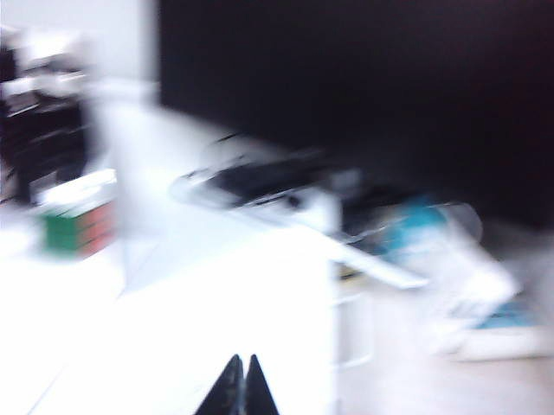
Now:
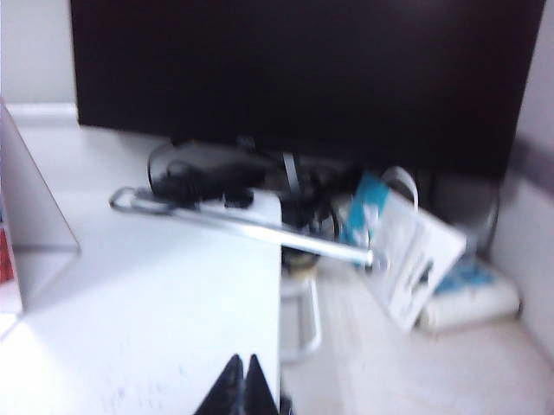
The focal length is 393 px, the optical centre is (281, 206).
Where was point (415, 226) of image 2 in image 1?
[461, 257]
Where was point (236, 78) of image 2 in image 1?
[312, 93]
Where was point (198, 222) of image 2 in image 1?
[259, 220]
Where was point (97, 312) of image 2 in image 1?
[177, 303]
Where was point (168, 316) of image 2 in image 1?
[236, 317]
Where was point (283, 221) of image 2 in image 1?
[335, 227]
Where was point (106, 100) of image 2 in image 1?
[185, 90]
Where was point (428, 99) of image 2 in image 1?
[498, 148]
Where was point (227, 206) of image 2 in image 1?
[285, 206]
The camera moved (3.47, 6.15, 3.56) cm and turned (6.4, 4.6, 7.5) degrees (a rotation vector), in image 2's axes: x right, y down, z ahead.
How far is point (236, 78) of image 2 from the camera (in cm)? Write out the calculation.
In image 1: (312, 93)
Lens distortion: small
Without the rotation = (312, 93) rotated by (-6.4, -4.6, -7.5) degrees = (268, 138)
Disparity in y = 138 - 78 = 60 px
Pixels from centre = 138 - 206 = -68 px
Depth = (focal length * move down - pixels from centre * move ahead) / disparity = (393 * 6.15 - (-68) * 3.56) / 60 = (2416.95 - (-242.08)) / 60 = 2659.03 / 60 = 44.3 cm
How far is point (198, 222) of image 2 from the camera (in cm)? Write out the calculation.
In image 1: (259, 220)
Lens distortion: small
Without the rotation = (259, 220) rotated by (-6.4, -4.6, -7.5) degrees = (232, 269)
Disparity in y = 269 - 222 = 47 px
Pixels from centre = 269 - 206 = 63 px
Depth = (focal length * move down - pixels from centre * move ahead) / disparity = (393 * 6.15 - 63 * 3.56) / 47 = (2416.95 - 224.28) / 47 = 2192.67 / 47 = 46.7 cm
